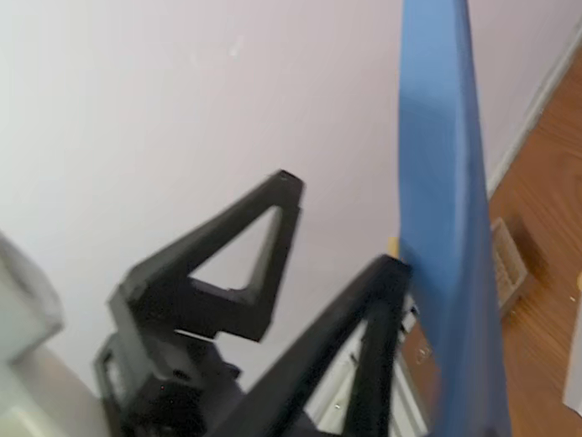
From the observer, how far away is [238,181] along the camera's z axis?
0.684m

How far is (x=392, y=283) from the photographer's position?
0.199 metres

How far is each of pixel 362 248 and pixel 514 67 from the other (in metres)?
0.296

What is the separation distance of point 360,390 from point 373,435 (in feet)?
0.049

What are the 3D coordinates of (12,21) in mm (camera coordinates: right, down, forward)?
(-246, -172, 573)

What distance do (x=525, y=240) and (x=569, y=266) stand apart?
7.5 cm

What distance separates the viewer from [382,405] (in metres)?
0.210

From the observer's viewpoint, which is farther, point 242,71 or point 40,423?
point 242,71

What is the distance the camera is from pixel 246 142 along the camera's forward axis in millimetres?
664

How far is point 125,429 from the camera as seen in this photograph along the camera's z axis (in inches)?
8.96

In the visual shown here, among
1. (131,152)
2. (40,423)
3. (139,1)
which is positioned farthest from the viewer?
(131,152)

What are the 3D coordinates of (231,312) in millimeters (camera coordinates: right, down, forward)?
(-24, 38, 279)

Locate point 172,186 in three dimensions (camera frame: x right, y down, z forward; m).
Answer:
(-0.122, -0.037, 0.674)

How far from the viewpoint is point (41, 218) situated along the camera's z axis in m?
0.668

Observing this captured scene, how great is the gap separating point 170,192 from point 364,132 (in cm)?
22.6

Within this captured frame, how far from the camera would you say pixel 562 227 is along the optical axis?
587 mm

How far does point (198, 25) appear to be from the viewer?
0.599 metres

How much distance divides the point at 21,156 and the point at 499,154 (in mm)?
543

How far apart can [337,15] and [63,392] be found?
1.614 ft

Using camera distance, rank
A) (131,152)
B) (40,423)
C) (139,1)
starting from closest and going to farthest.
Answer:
(40,423) < (139,1) < (131,152)

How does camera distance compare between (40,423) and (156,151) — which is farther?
(156,151)

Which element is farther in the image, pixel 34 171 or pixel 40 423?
pixel 34 171

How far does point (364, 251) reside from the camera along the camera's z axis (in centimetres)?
75.3
